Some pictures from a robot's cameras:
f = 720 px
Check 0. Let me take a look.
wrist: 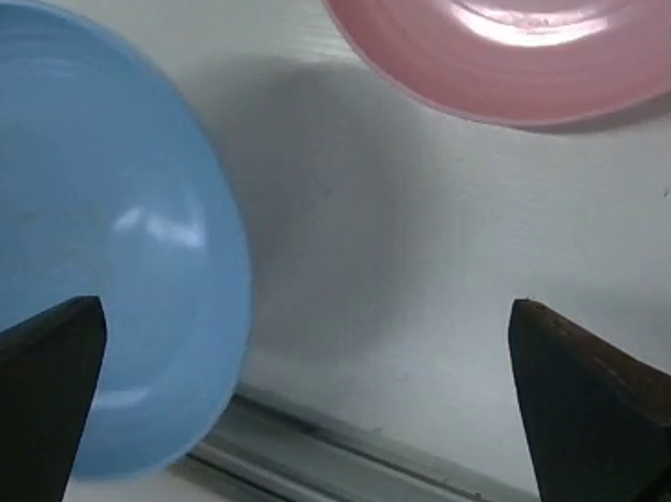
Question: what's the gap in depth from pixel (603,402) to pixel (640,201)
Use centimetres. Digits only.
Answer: 17.2

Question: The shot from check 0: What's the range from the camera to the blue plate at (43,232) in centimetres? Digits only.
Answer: 30.1

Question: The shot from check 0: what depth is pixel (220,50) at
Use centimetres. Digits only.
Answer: 35.6

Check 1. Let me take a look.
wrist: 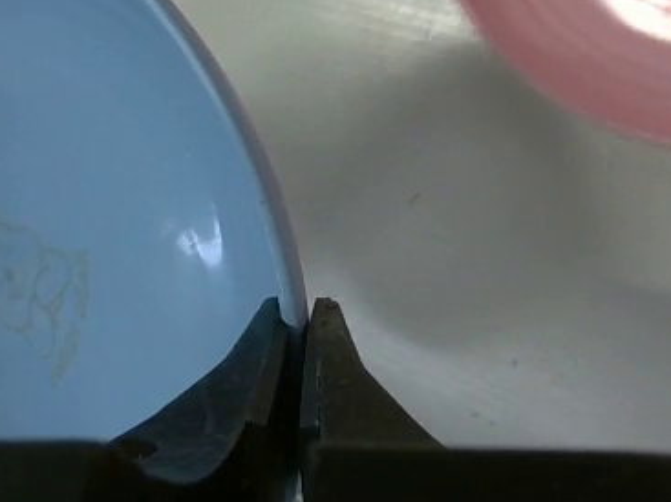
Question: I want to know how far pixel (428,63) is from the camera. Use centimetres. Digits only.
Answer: 27.1

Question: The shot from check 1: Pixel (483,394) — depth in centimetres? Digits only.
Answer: 28.1

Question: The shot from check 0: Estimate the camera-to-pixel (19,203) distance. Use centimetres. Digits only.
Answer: 30.0

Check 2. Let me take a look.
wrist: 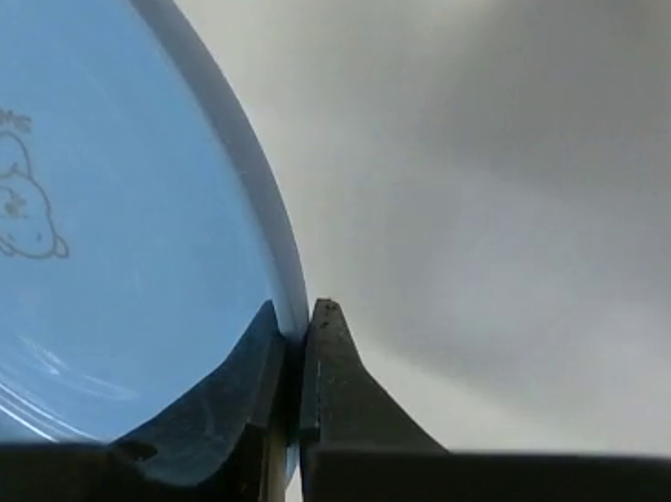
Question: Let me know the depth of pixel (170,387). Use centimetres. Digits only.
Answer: 18.4

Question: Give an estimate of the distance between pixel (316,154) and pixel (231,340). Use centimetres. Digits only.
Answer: 20.7

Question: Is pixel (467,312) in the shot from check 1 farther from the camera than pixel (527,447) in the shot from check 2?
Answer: No.

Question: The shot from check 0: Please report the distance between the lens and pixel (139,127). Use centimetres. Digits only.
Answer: 26.4

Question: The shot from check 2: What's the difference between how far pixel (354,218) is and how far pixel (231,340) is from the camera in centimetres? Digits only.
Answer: 18.9

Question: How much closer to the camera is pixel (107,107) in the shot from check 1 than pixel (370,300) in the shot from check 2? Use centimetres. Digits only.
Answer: 19.5

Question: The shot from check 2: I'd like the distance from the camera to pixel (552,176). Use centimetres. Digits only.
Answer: 28.7

